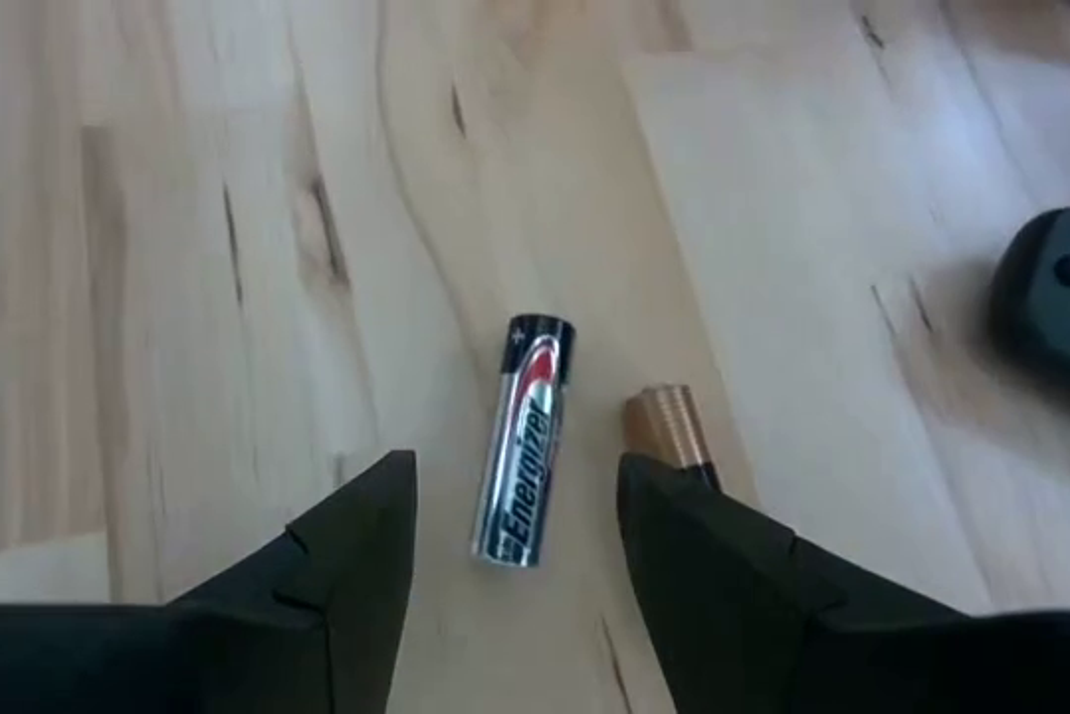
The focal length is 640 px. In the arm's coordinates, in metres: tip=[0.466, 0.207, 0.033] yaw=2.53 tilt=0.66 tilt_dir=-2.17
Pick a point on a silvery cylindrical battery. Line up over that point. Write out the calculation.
Silvery cylindrical battery: pixel (512, 502)
Where the gripper would land: (512, 484)
Gap right in the image ≈ 0.000 m
Gap up in the image ≈ -0.004 m
Image right, in the arm's axes = (cos(yaw), sin(yaw)) = (cos(2.53), sin(2.53)) = (-0.819, 0.574)
Image up, in the arm's axes = (-sin(yaw), cos(yaw)) = (-0.574, -0.819)
Move = gap right * image right + gap up * image up = 0.000 * (-0.819, 0.574) + (-0.004) * (-0.574, -0.819) = (0.002, 0.003) m
Target = tip + move = (0.466, 0.207) + (0.002, 0.003) = (0.468, 0.210) m
Distance to move = sqrt(0.002^2 + 0.003^2) = 0.004 m
Lined up before moving (within 0.02 m)? 0.004 < 0.02, so yes
